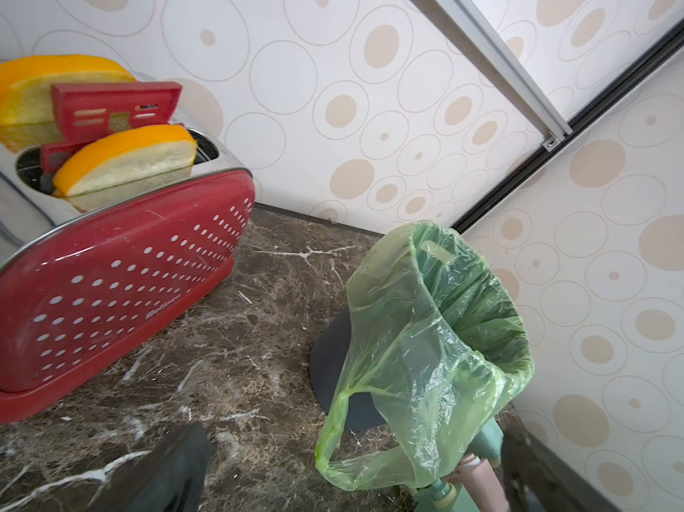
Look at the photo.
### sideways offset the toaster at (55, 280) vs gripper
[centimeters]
18.0 cm to the left

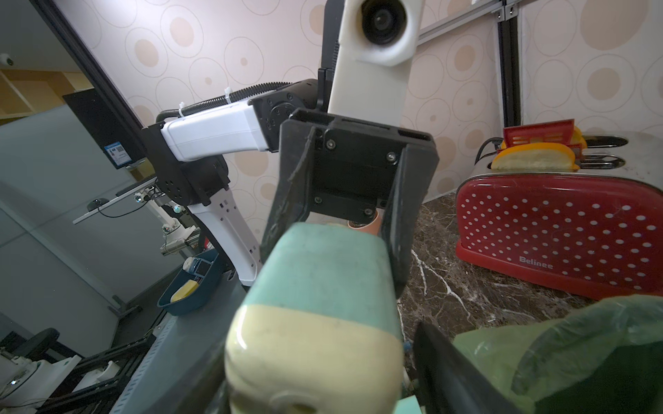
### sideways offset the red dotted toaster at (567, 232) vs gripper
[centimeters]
33.8 cm to the right

